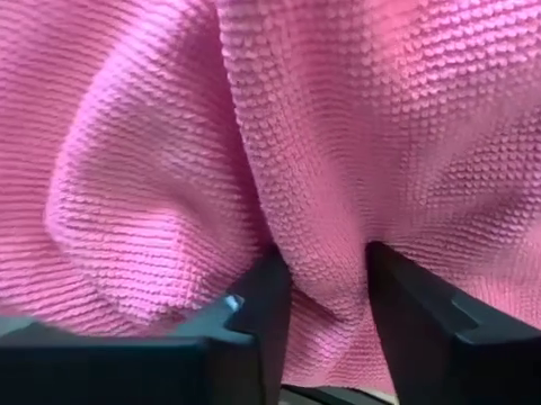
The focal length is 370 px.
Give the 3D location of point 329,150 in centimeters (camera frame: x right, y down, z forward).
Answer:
(1.4, -1.2, 8.4)

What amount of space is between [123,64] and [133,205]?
32 millimetres

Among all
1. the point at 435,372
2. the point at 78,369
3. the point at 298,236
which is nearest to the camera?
the point at 78,369

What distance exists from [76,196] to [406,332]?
8.0cm

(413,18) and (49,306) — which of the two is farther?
(49,306)

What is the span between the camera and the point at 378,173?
88mm

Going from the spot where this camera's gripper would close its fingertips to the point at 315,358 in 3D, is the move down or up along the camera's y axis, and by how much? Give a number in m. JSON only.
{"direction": "down", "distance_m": 0.026}

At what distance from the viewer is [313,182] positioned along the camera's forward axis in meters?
0.08

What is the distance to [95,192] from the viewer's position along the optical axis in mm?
89

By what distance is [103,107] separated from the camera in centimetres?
8.1

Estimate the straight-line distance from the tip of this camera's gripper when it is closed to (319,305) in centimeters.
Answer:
1.5

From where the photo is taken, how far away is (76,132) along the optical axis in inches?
3.39

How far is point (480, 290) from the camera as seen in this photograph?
0.345ft

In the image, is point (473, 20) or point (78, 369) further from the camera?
point (473, 20)

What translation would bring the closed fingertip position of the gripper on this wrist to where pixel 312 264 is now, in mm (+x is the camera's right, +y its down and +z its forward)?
(-10, -3, -19)

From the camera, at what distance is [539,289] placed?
108 millimetres

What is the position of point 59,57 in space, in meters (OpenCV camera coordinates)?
(-0.047, -0.032, 0.085)

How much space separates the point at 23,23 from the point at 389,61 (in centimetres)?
7.8

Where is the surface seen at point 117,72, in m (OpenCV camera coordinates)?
(-0.032, -0.027, 0.079)

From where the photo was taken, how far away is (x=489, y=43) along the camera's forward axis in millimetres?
70

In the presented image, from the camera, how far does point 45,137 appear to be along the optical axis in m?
0.09

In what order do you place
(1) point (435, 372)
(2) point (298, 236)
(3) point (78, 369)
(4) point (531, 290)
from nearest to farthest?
(3) point (78, 369) → (1) point (435, 372) → (2) point (298, 236) → (4) point (531, 290)

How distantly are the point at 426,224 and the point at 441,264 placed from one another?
0.01m

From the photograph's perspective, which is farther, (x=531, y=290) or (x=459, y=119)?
(x=531, y=290)

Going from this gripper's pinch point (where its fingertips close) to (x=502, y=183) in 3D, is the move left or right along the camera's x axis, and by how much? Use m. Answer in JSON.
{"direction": "right", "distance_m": 0.038}

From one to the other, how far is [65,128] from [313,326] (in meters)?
0.08

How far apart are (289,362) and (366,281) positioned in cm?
3.2
